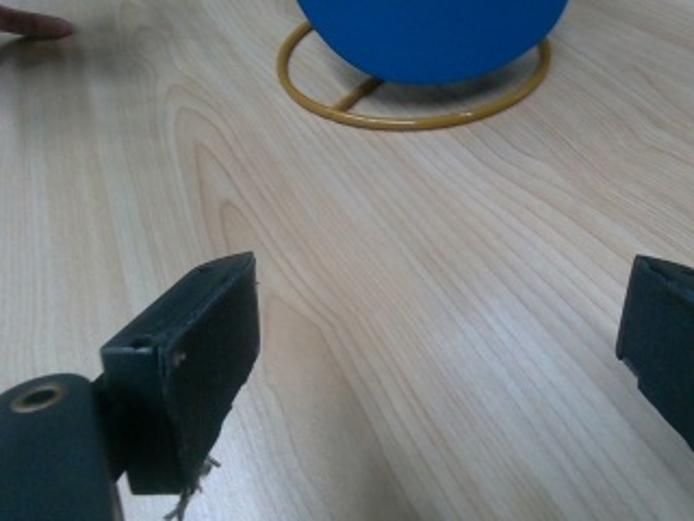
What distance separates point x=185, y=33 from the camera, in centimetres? 33 cm.
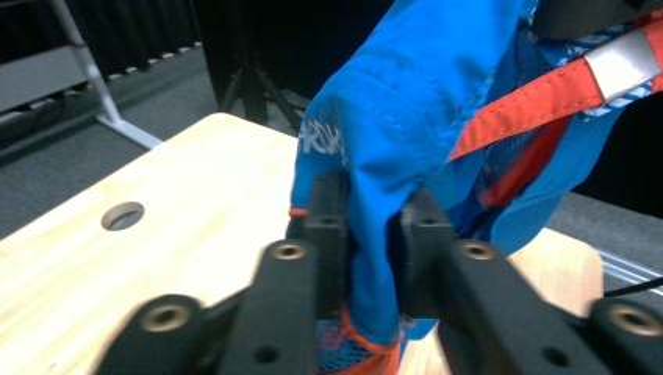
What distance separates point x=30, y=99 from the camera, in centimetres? 135 cm.
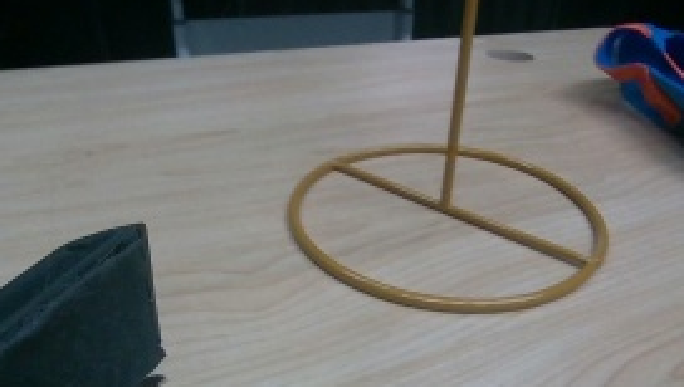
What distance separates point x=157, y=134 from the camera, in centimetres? 36 cm.
